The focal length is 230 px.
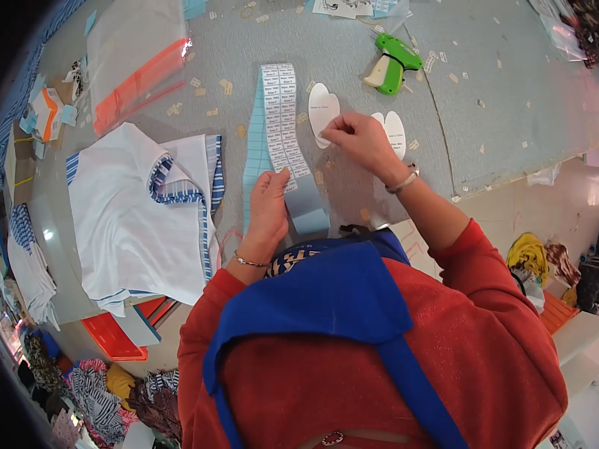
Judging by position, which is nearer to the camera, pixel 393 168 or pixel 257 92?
pixel 393 168

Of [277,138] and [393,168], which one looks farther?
[277,138]

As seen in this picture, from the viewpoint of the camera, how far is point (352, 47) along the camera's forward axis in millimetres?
333

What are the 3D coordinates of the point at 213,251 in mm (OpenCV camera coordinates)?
(-182, 54, 460)

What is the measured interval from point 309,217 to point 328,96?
220mm

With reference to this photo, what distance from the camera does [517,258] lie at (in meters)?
1.194

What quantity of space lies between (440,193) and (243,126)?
0.413 metres

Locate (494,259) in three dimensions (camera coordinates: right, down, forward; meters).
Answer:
(0.265, 0.047, 0.229)

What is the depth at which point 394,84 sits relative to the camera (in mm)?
333

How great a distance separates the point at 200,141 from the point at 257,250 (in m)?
0.236

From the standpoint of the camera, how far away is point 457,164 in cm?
38.6

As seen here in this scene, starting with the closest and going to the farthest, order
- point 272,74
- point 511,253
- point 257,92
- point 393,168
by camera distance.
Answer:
point 393,168
point 272,74
point 257,92
point 511,253

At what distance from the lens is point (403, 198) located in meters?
0.301

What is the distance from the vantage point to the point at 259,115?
0.381 metres

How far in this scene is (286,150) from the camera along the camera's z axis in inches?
15.36

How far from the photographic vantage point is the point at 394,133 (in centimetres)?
38.1

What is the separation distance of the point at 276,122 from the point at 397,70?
0.239 meters

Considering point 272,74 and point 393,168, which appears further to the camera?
point 272,74

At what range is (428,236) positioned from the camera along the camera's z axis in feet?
1.024

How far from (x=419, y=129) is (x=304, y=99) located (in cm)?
22.4

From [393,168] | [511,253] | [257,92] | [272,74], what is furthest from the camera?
[511,253]

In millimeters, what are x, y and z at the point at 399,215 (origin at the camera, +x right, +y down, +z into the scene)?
(198, -19, 429)

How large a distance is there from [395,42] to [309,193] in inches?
13.20
